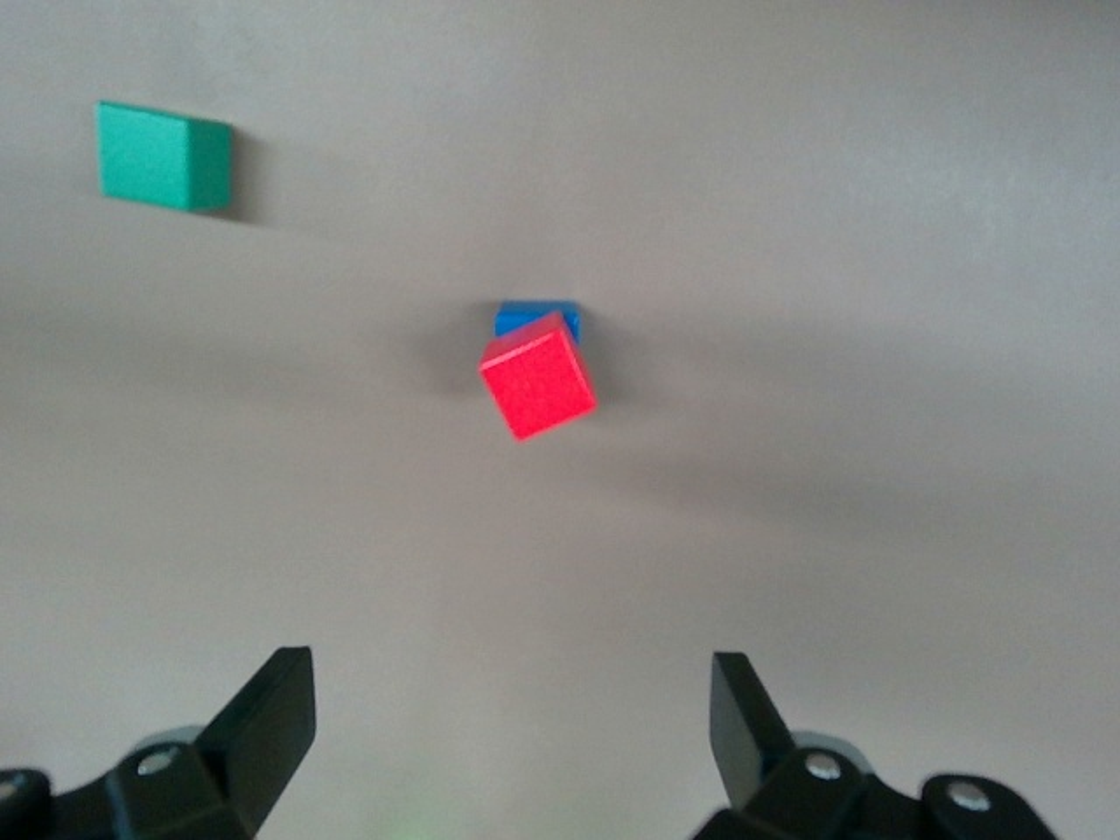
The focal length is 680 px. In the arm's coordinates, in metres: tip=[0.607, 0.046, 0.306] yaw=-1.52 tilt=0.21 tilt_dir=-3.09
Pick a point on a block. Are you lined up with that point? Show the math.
Block: pixel (165, 158)
Spot straight below the gripper: (539, 406)
Gap right in the picture: about -0.203 m
Gap up in the picture: about 0.129 m
Picture right, in the arm's axes = (cos(yaw), sin(yaw)) = (cos(-1.52), sin(-1.52)) = (0.051, -0.999)
Picture up, in the arm's axes = (-sin(yaw), cos(yaw)) = (0.999, 0.051)
Move = gap right * picture right + gap up * picture up = -0.203 * (0.051, -0.999) + 0.129 * (0.999, 0.051) = (0.119, 0.209) m
Target = tip + move = (0.607, 0.046) + (0.119, 0.209) = (0.726, 0.255) m
Distance to move = sqrt(0.119^2 + 0.209^2) = 0.241 m
Lined up (within 0.02 m)? 0.241 >= 0.02, so no
